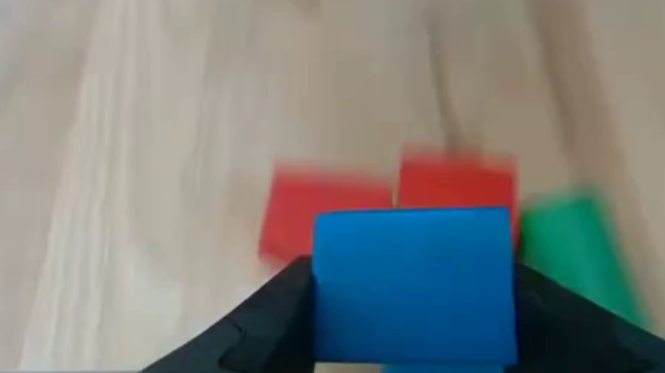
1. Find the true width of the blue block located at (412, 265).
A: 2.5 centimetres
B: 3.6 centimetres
B
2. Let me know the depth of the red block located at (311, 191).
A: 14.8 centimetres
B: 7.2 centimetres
A
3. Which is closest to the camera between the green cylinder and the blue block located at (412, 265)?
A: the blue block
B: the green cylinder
A
